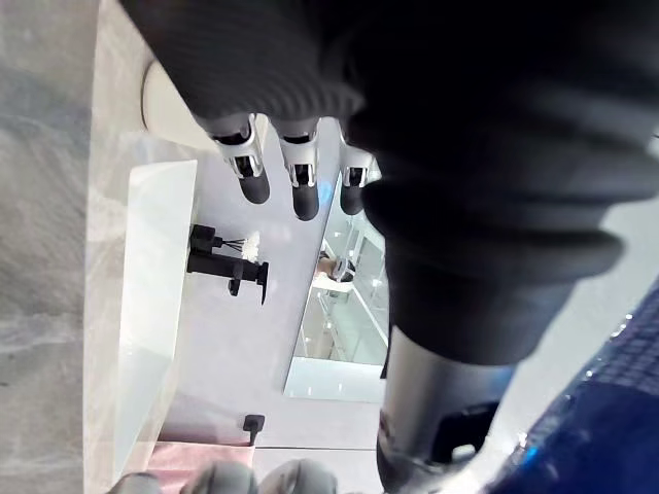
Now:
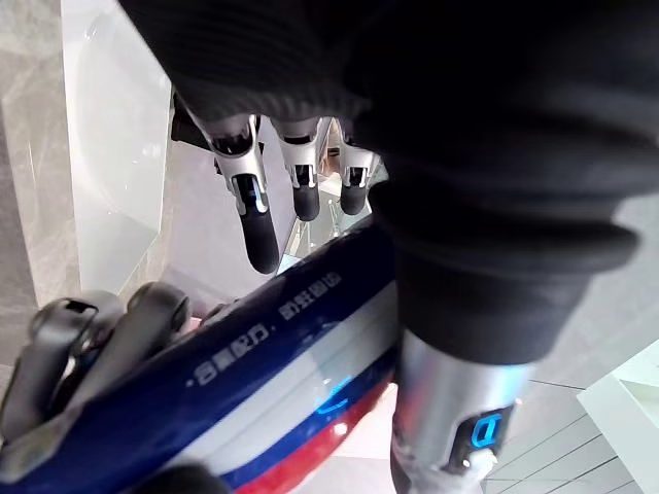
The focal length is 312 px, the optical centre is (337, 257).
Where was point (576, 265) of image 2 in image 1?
moved
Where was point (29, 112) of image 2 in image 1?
[101, 282]
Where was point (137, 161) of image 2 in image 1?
[156, 294]
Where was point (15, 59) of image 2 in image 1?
[98, 245]
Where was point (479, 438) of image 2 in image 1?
moved
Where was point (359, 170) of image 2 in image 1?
on the gripper
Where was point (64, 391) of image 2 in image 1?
out of view
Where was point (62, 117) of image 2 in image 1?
[120, 279]
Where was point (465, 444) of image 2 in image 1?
moved
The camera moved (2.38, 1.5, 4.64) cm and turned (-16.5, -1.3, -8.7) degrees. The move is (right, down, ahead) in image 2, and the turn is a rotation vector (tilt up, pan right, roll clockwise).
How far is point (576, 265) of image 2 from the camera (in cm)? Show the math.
Same point in image 1: it moved, so can't triangulate
Estimated depth ≈ 4.7 cm
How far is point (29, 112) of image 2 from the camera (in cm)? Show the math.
Same point in image 1: (101, 282)
Lens distortion: small
Corrected for the turn = (101, 282) rotated by (16.5, 1.3, 8.7) degrees = (110, 155)
Parallax in x = 110 − 29 = 81 px
Pixels from centre = 110 − 337 = -227 px
Depth = (focal length × move right − pixels from centre × move ahead) / parallax = (312 × 2.38 − (-227) × 4.64) / 81 = (742.56 − (-1053.28)) / 81 = 1795.84 / 81 = 22.2 cm
